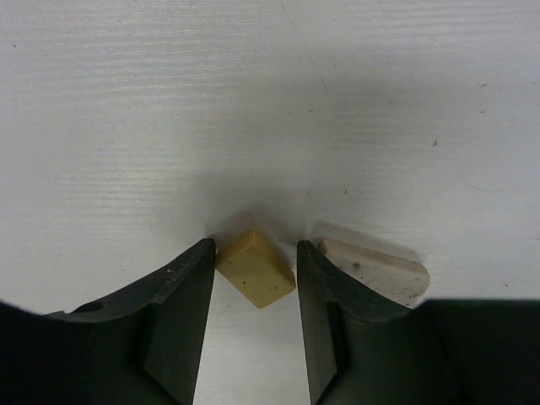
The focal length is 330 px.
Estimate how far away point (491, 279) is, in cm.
16.5
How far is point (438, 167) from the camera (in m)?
0.133
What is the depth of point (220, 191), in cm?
13.5
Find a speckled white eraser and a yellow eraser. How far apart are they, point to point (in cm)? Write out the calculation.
Speckled white eraser: pixel (398, 278), depth ≈ 15.0 cm
Yellow eraser: pixel (248, 261), depth ≈ 13.9 cm
Offset in the image plane ≈ 6.9 cm
Depth offset = 15.0 - 13.9 = 1.1 cm
Distance = √(offset in the image plane² + depth offset²) = √(6.9² + 1.1²) = 7.0 cm
